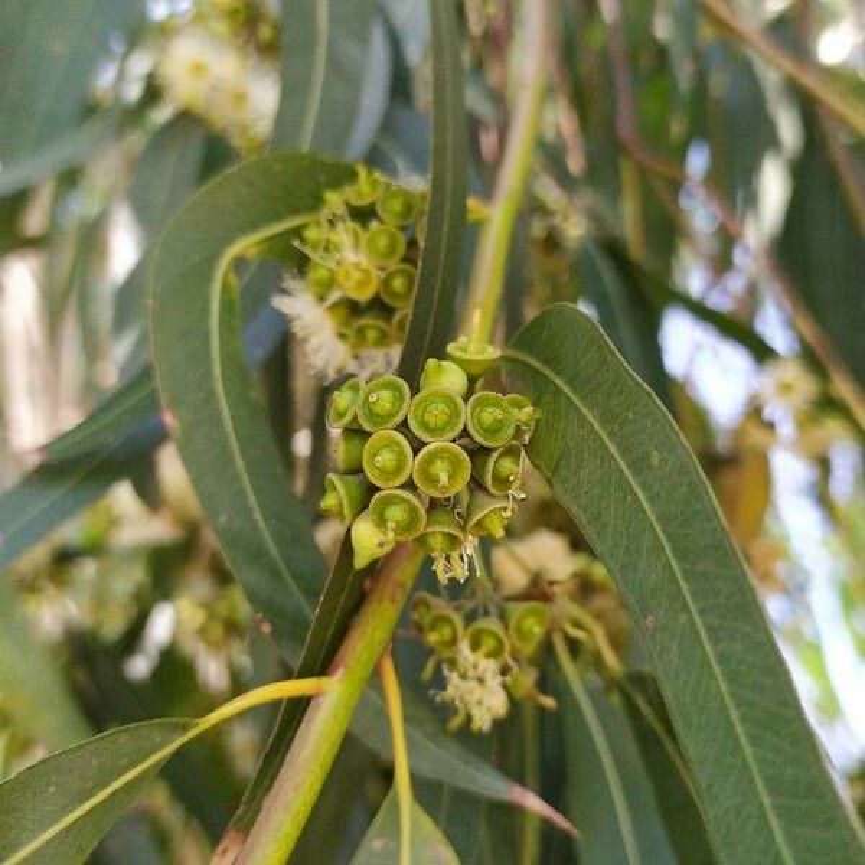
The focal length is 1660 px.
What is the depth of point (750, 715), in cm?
18.3
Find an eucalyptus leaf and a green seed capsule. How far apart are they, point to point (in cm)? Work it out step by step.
Eucalyptus leaf: pixel (389, 838), depth ≈ 20.2 cm
Green seed capsule: pixel (387, 459), depth ≈ 19.5 cm
Offset in the image plane ≈ 4.6 cm
Depth offset = 20.2 − 19.5 = 0.7 cm
Straight-line distance = √(offset in the image plane² + depth offset²) = √(4.6² + 0.7²) = 4.7 cm
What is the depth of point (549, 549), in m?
0.315
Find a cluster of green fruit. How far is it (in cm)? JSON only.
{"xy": [426, 463], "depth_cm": 19.5}
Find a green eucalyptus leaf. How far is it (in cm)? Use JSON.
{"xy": [228, 384], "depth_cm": 23.0}
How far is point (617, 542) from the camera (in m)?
0.194
